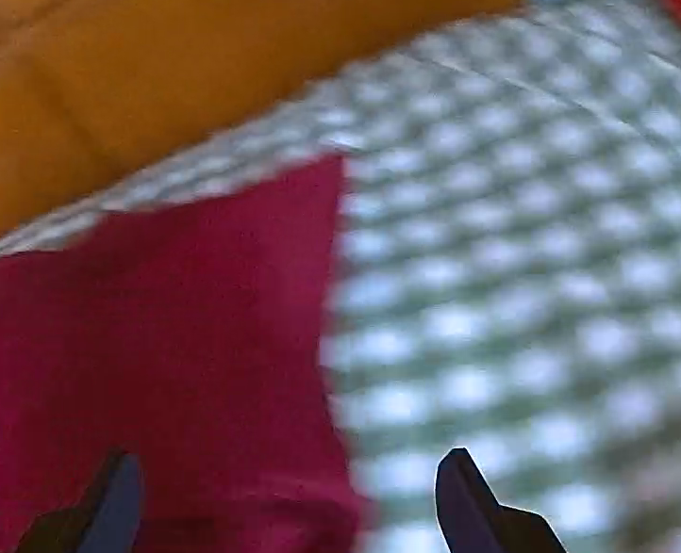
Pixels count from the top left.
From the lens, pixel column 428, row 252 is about 27.5 centimeters away.
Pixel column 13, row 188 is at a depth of 48.3 centimeters.
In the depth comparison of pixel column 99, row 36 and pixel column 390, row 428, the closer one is pixel column 390, row 428.
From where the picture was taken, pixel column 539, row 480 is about 19.4 centimeters away.
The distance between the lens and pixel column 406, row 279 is 27.0 centimeters.
